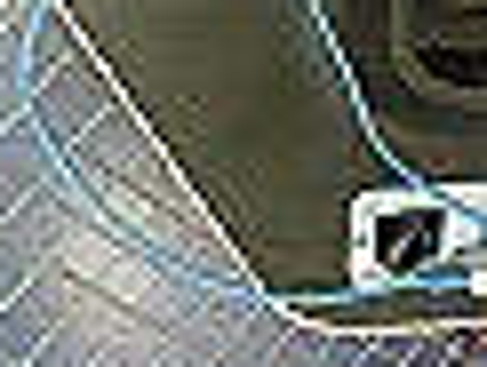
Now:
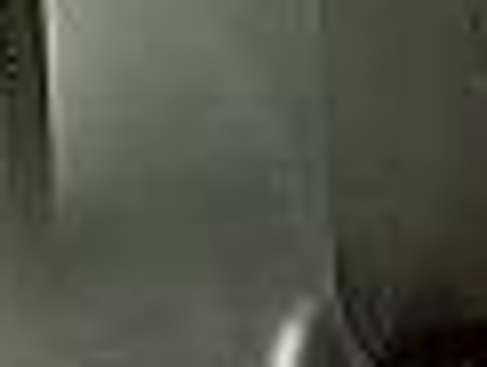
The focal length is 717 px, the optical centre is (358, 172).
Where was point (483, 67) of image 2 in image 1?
out of view
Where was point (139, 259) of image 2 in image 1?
out of view
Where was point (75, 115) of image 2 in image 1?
out of view
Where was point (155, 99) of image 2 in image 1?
out of view
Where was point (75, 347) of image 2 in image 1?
out of view
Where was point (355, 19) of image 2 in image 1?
out of view
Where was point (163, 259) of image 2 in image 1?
out of view
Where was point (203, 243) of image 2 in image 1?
out of view
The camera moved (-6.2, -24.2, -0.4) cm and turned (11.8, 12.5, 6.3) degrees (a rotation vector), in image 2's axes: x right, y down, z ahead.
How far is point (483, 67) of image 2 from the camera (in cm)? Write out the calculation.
In image 1: out of view, so can't triangulate
Depth ≈ 46.5 cm
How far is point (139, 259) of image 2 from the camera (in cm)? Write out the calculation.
In image 1: out of view, so can't triangulate
Depth ≈ 28.5 cm
